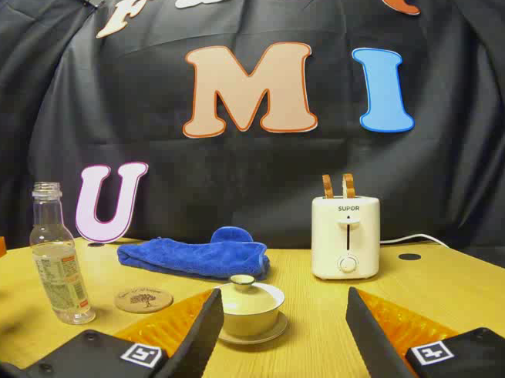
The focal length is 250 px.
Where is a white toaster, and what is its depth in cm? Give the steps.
Pixel: (345, 236)
Edges: (311, 237), (379, 237)
Size in pixels = 379 − 311 = 68 px
True size ≈ 12.9 cm
Distance from the camera = focal length × true size ÷ size in pixels = 250 × 12.9 ÷ 68 = 47.4 cm
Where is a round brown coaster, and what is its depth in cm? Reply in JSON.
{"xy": [144, 299], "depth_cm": 31.3}
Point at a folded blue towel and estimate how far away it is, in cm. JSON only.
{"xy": [196, 255], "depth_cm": 49.9}
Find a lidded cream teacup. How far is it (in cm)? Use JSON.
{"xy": [250, 308], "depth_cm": 22.7}
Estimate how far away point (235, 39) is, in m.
0.671
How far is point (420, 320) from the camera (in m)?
0.093
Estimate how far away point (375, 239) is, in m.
0.432
